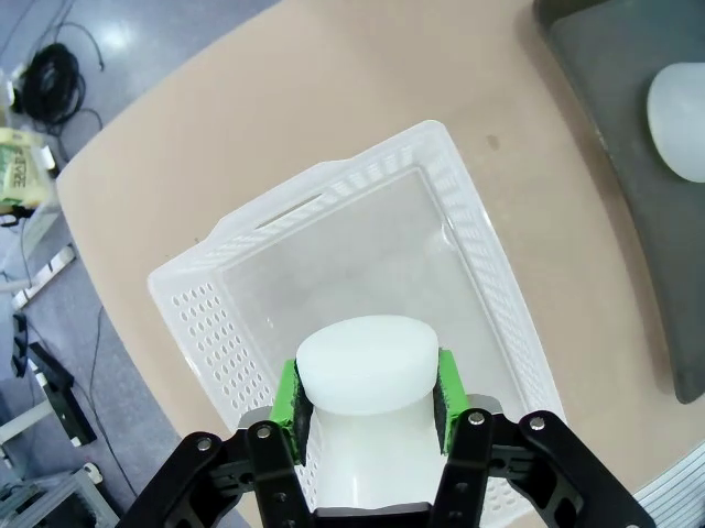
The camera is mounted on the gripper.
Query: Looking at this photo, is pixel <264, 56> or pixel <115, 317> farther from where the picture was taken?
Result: Pixel <115, 317>
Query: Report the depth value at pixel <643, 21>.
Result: 23.6 centimeters
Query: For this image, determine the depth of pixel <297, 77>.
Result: 28.1 centimeters
